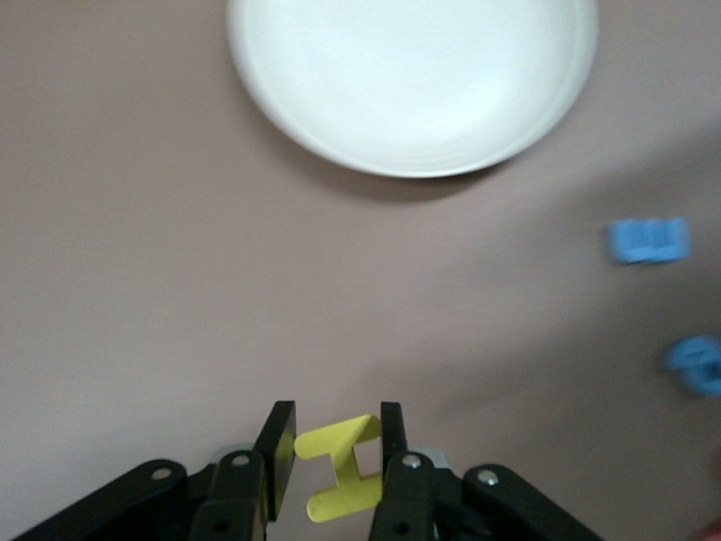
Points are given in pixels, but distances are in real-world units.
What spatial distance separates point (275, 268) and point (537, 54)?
8.07 inches

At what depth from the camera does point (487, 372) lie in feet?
0.787

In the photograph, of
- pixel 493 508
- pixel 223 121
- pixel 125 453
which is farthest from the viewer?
pixel 223 121

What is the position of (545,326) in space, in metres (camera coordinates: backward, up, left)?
(-0.244, -0.029, -0.102)

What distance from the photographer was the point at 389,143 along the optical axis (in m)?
0.257

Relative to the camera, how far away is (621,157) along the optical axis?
0.856 feet

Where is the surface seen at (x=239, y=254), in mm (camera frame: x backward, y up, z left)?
(-249, 12, 71)

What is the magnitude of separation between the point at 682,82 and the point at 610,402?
0.202m

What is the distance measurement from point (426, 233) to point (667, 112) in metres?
0.169

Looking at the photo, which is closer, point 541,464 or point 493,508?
point 493,508

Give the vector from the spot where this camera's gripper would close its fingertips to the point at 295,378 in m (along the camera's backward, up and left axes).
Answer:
(-0.074, 0.006, 0.027)

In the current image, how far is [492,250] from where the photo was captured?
25.1 centimetres

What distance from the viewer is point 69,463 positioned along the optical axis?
230 millimetres

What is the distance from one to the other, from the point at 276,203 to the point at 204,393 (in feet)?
0.372

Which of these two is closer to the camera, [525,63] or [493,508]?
[493,508]

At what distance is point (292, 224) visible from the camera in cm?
25.2

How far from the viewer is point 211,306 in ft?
0.800

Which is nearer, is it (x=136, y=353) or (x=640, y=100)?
(x=136, y=353)

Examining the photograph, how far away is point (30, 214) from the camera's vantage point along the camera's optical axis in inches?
9.90

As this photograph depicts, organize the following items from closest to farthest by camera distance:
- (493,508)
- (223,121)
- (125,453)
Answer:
1. (493,508)
2. (125,453)
3. (223,121)

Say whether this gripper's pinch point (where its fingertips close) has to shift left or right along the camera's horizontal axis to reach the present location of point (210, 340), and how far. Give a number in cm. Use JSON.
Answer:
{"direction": "left", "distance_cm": 7.5}

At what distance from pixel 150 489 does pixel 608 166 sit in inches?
10.94

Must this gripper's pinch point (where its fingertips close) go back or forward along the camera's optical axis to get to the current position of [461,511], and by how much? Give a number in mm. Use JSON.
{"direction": "back", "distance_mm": 58}

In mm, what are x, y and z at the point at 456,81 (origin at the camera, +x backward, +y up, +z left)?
(-265, 118, -57)

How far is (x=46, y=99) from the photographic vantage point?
0.263 meters

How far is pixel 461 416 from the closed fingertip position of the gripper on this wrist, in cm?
9.7

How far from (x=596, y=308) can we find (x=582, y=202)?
6.3 cm
